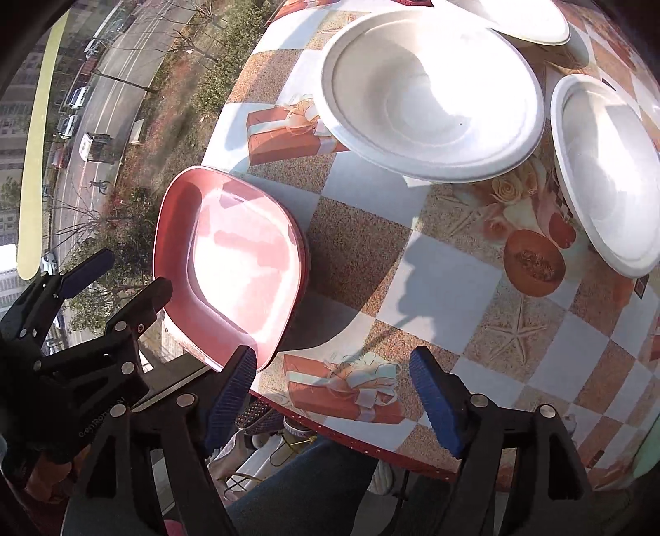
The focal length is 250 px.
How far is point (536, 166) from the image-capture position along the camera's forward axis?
9.6cm
